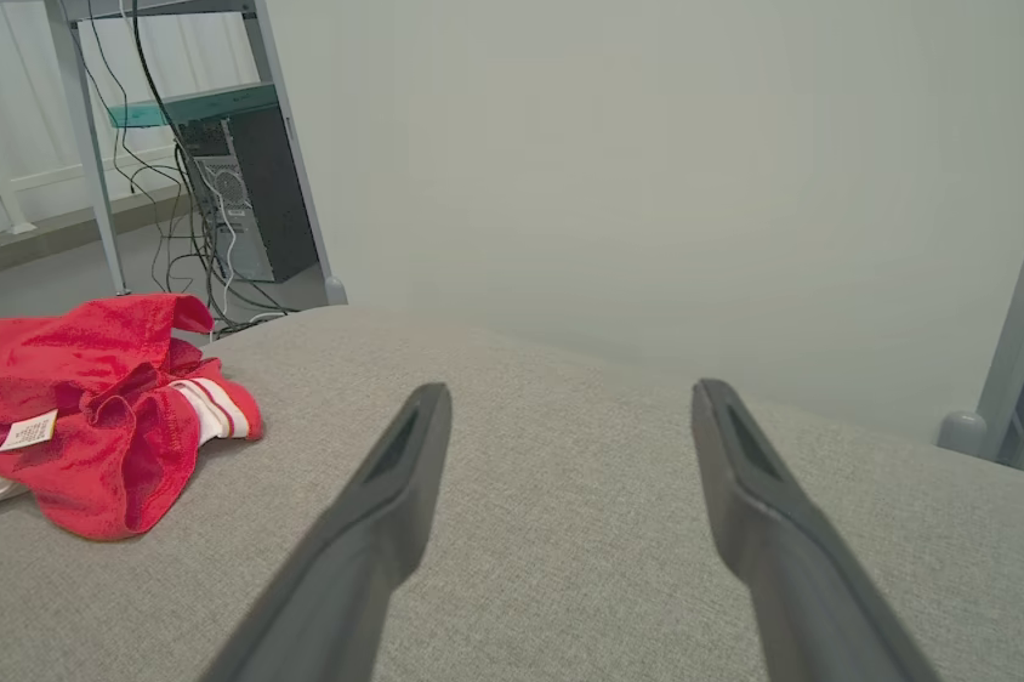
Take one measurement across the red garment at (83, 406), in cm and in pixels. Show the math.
Actual size ≈ 16.5 cm
Edges: (1, 476), (203, 306)
Size in pixels = √((203 - 1)² + (476 - 306)²) = 264 px
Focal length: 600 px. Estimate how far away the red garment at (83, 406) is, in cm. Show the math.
Distance = focal length · actual size / size in pixels = 600 · 16.5 / 264 = 37.5 cm
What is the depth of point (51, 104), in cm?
217.4
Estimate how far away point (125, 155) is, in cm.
243.4
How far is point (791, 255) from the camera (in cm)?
63.9
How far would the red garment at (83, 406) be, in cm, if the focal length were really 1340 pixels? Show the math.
Distance = focal length · actual size / size in pixels = 1340 · 16.5 / 264 = 83.8 cm
